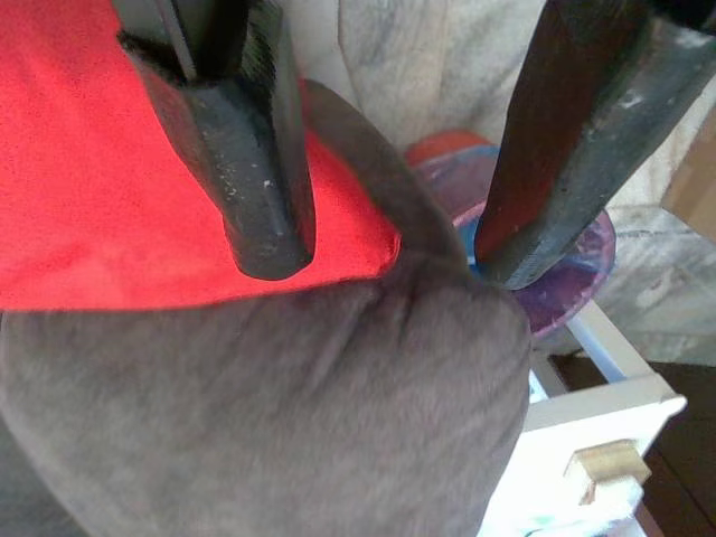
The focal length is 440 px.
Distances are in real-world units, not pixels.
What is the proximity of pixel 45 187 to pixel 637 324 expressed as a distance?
1.271 metres

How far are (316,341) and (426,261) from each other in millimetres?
63

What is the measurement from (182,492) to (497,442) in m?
0.132

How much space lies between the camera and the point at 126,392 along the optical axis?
16.2 cm

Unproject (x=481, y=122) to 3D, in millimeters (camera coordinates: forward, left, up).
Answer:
(685, -190, 234)

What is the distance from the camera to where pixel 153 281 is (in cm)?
15.1

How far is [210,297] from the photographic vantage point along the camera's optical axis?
0.160m

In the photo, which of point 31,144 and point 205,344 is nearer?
point 31,144

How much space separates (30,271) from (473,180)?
0.424 meters

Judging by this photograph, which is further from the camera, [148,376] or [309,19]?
[309,19]

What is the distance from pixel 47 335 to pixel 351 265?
122 millimetres

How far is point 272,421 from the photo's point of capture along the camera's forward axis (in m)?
0.158

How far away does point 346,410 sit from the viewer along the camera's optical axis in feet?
0.520

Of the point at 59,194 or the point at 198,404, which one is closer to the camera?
the point at 59,194

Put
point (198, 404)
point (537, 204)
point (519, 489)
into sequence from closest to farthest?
1. point (537, 204)
2. point (198, 404)
3. point (519, 489)

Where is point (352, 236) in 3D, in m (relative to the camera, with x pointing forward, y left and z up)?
(0.151, 0.002, 0.012)

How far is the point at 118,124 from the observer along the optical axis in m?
0.130

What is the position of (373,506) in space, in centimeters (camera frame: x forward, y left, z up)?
(18.1, -0.6, -9.6)

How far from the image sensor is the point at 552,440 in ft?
2.178

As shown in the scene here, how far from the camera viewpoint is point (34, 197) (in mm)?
130

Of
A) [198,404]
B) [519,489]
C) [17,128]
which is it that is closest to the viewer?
[17,128]

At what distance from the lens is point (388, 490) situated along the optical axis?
178 millimetres
